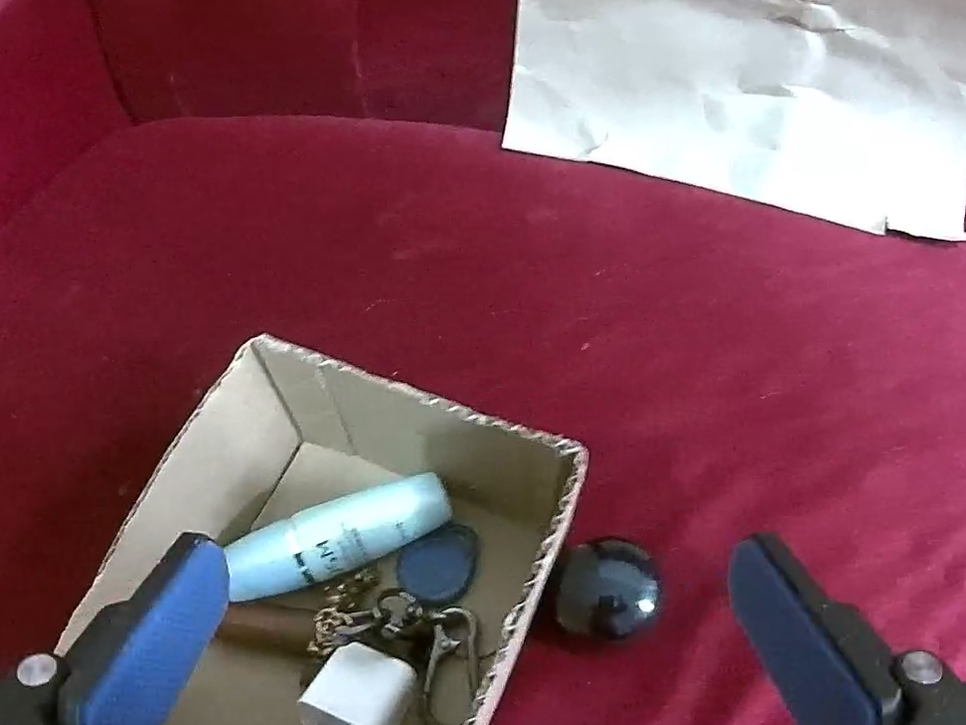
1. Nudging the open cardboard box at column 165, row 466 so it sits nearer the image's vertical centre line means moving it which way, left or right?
right
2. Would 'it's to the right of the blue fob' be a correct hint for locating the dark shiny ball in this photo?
yes
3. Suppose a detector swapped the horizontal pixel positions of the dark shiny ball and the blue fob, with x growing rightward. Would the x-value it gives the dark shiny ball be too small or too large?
too small
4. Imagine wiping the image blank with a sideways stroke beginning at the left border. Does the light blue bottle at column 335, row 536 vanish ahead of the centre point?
yes
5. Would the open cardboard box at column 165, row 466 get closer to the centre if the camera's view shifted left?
yes
